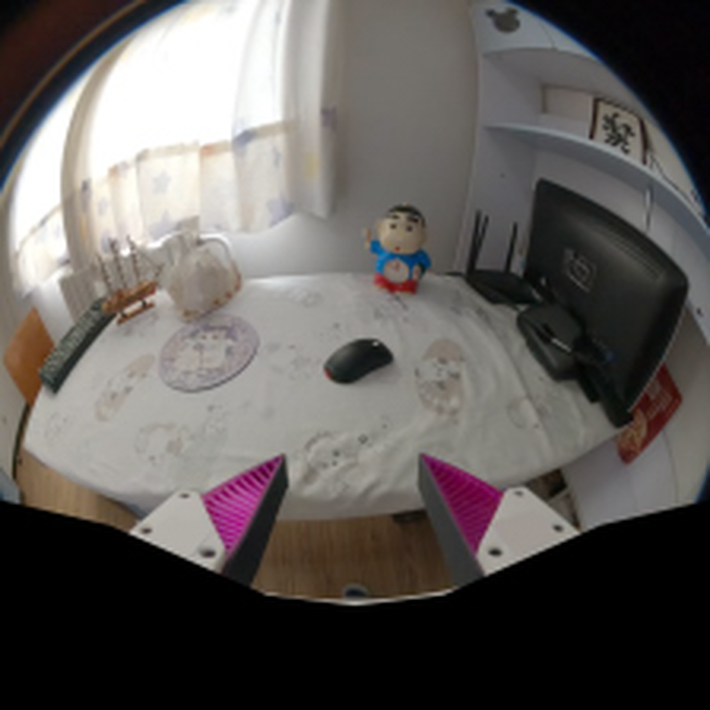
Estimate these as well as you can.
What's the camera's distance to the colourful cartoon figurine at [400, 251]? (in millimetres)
approx. 594 mm
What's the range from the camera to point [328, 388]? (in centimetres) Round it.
approx. 46 cm
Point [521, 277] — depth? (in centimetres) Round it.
approx. 77 cm
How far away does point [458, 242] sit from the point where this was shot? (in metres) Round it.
approx. 0.94 m
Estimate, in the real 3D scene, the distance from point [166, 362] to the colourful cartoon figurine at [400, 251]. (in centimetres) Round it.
approx. 56 cm
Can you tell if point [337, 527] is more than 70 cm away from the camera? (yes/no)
yes
